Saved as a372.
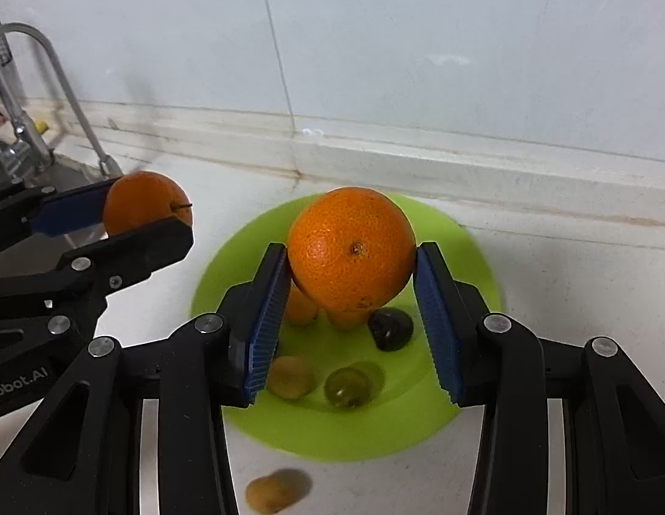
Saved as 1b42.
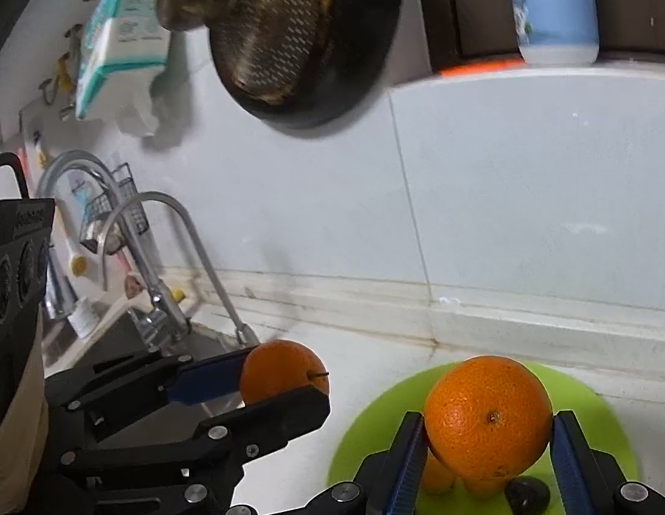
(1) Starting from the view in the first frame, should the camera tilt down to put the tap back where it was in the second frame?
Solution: No.
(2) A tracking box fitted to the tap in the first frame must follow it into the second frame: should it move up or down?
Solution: Down.
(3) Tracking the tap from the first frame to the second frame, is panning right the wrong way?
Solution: No.
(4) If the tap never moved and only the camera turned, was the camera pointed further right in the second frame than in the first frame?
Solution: No.
